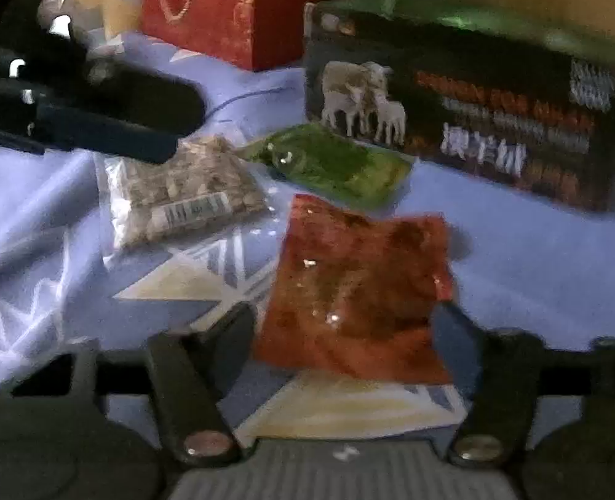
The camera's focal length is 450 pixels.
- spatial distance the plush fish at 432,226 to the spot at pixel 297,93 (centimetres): plush fish not found
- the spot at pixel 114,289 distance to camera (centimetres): 17.7
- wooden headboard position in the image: wooden headboard not found
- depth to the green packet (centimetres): 23.7
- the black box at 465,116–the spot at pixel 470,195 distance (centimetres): 4.4
